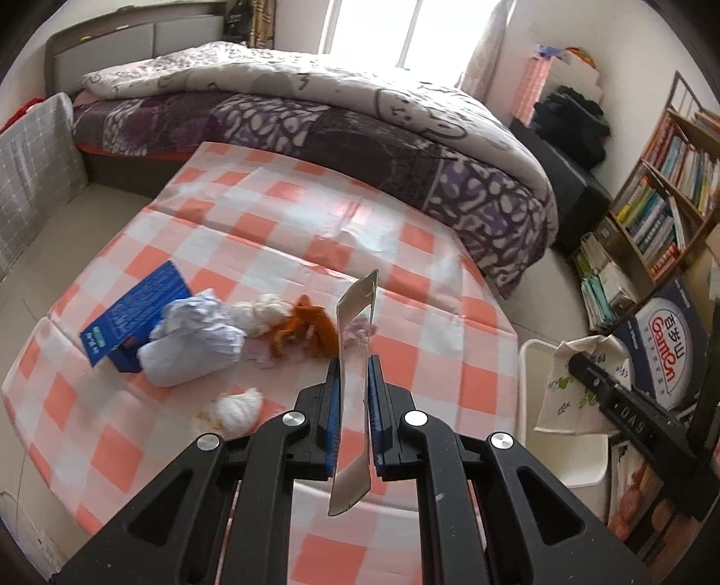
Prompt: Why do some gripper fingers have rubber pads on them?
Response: Rubber pads add friction, so objects are less likely to slip out.

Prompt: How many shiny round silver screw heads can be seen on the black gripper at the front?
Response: There are four shiny round screw heads.

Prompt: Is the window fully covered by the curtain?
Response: No, light is coming through.

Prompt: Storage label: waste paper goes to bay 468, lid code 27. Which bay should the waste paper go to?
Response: The waste paper should go to bay 468.

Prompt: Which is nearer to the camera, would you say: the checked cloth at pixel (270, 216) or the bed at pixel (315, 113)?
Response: The checked cloth.

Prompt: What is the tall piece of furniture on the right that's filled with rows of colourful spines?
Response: A bookshelf

